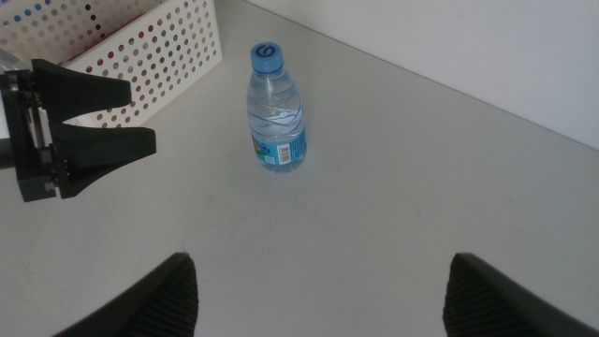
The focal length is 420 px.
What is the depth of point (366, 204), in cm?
50.2
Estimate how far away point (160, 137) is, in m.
0.589
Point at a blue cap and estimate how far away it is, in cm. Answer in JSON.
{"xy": [267, 52], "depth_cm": 41.4}
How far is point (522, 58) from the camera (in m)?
0.513
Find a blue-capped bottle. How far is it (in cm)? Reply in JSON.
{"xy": [275, 109], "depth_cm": 44.3}
